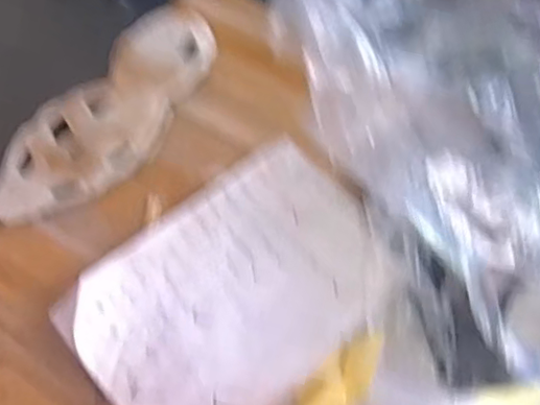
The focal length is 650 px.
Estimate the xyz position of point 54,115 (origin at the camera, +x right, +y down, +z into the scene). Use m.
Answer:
(-0.218, -0.088, 0.678)

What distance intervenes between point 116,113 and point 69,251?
5.87 inches

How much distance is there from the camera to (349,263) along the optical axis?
63.5cm

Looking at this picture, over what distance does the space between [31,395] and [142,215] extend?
0.201 metres

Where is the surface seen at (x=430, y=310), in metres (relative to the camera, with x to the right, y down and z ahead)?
(0.139, 0.093, 0.553)

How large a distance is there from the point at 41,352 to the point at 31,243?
106 millimetres

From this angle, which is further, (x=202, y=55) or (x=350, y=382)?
(x=202, y=55)

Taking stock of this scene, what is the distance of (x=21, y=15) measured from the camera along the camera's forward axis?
191.2cm

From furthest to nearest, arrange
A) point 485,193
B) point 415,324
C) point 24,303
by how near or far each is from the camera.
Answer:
point 24,303 > point 415,324 > point 485,193

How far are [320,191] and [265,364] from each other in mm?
186

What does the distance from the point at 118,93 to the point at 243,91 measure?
151mm

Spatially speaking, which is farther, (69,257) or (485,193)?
(69,257)

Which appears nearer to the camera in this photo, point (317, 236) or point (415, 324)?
point (415, 324)

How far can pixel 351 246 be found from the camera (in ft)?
2.101

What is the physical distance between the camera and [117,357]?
61.0cm

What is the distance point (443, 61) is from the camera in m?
0.602

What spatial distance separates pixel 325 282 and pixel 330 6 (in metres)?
0.268

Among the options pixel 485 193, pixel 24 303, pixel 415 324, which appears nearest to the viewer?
pixel 485 193

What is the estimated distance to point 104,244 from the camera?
67.1 cm

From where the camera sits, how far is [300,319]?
2.053 ft

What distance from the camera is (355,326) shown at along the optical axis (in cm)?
60.7

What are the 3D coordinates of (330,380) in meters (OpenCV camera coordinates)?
(0.056, 0.165, 0.596)

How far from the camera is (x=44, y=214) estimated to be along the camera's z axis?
655 millimetres
